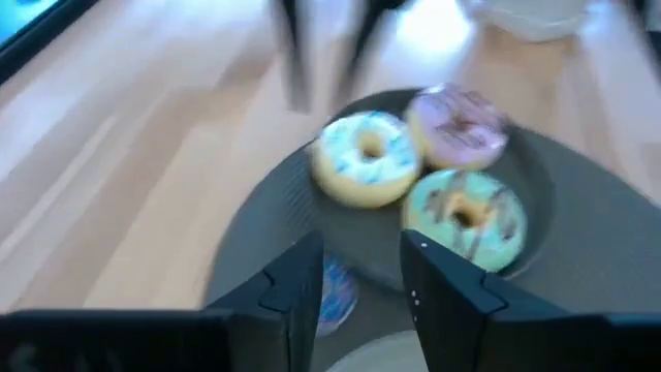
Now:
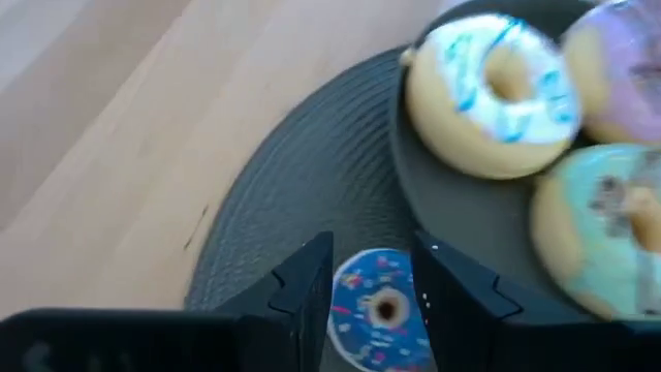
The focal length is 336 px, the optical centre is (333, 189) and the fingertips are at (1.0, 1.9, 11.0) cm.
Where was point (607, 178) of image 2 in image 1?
[432, 191]
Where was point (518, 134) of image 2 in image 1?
[375, 178]
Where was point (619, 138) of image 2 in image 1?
[444, 166]
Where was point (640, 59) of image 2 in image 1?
[444, 121]
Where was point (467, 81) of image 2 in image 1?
[342, 153]
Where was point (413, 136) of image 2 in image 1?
[320, 193]
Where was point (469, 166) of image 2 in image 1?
[355, 203]
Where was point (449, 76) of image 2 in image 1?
[332, 153]
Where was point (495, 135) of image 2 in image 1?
[361, 181]
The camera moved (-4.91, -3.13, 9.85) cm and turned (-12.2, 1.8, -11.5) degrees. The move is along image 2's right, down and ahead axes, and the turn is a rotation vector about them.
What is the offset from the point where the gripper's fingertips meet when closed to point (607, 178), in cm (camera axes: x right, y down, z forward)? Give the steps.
In image 1: (432, 191)
Lens distortion: small
With the camera's turn undone = (432, 191) rotated by (12.2, -1.8, 11.5) degrees = (427, 138)
Parallax in x = 427 - 607 = -180 px
Pixels from centre = 427 - 333 = 94 px
Depth = (focal length * move right - pixels from centre * move ahead) / parallax = (336 * (-4.91) - 94 * 9.85) / (-180) = (-1649.76 - 925.9) / (-180) = -2575.66 / (-180) = 14.3 cm
Right of the camera ~ 11.9 cm
Down from the camera ~ -0.5 cm
Offset = (right, down, depth) - fingertips = (11.9, -0.5, 14.3) - (1.0, 1.9, 11.0) = (10.9, -2.4, 3.3) cm
If I closed now, would that point be between the fingertips? no
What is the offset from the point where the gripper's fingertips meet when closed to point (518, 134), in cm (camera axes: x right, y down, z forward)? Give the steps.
In image 1: (375, 178)
Lens distortion: small
With the camera's turn undone = (375, 178) rotated by (12.2, -1.8, 11.5) degrees = (374, 113)
Parallax in x = 374 - 518 = -144 px
Pixels from centre = 374 - 333 = 41 px
Depth = (focal length * move right - pixels from centre * move ahead) / parallax = (336 * (-4.91) - 41 * 9.85) / (-144) = (-1649.76 - 403.85) / (-144) = -2053.61 / (-144) = 14.3 cm
Right of the camera = (x - centre x) * depth / focal length = (518 - 333) * 14.3 / 336 = 7.9 cm
Down from the camera = (y - centre y) * depth / focal length = (134 - 189) * 14.3 / 336 = -2.3 cm
Offset = (right, down, depth) - fingertips = (7.9, -2.3, 14.3) - (1.0, 1.9, 11.0) = (6.9, -4.2, 3.3) cm
If I closed now, would that point be between the fingertips? no
